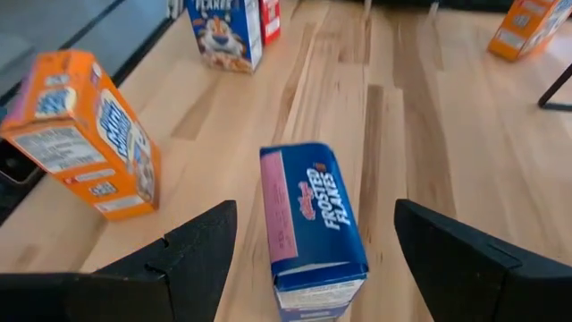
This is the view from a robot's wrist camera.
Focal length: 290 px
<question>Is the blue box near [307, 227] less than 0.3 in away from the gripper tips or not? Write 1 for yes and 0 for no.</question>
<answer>0</answer>
